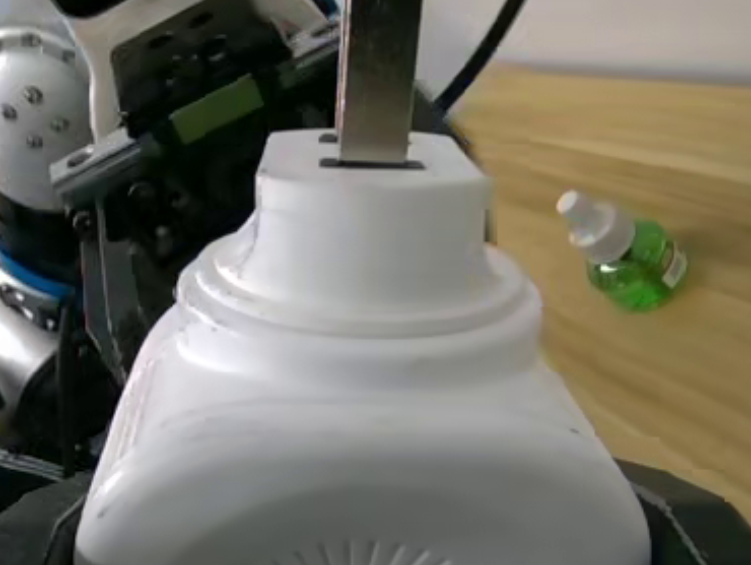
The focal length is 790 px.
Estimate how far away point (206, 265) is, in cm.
8.3
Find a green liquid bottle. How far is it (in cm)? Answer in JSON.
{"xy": [638, 267], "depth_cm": 40.0}
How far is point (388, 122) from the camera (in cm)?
7.4
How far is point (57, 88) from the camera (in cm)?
25.2
